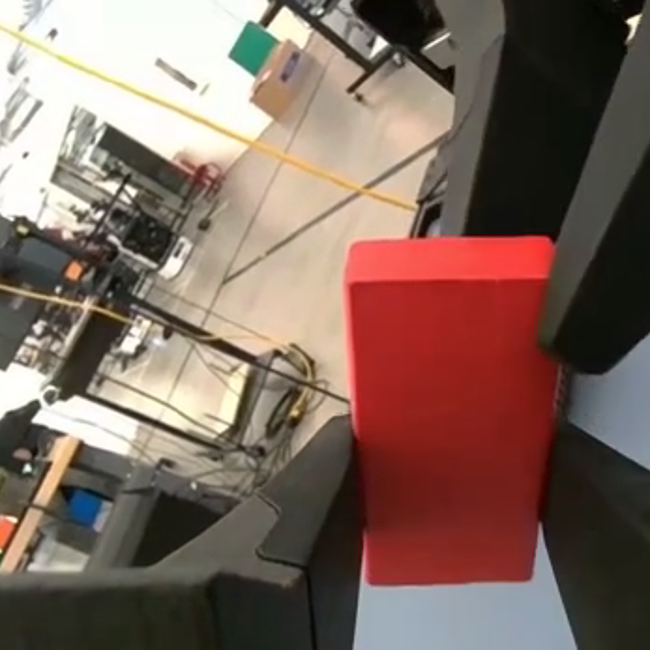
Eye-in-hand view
Query: Could you tell me the width of the red bar-shaped block, in centimetres?
Result: 3.4
Query: Depth to the red bar-shaped block, please. Use centimetres.
Result: 10.0
